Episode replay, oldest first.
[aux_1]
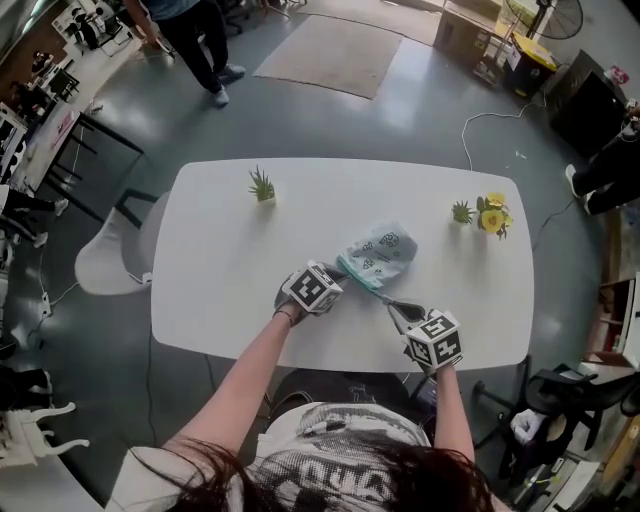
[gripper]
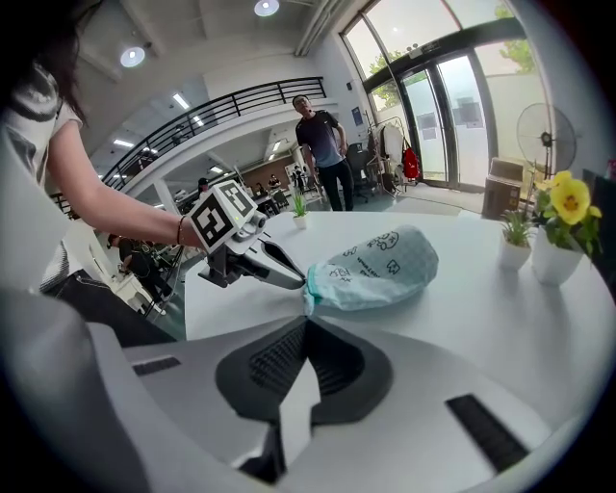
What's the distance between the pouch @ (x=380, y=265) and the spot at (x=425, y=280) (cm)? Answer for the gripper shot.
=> 6.4
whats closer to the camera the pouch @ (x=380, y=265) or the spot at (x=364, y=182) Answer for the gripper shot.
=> pouch @ (x=380, y=265)
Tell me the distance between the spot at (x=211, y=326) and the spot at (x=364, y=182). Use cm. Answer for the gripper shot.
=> 298.0
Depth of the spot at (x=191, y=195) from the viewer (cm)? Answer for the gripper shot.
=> 335.7
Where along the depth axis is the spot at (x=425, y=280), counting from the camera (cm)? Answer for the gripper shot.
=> 15.3
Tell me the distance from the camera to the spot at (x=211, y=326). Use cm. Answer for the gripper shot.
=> 23.5
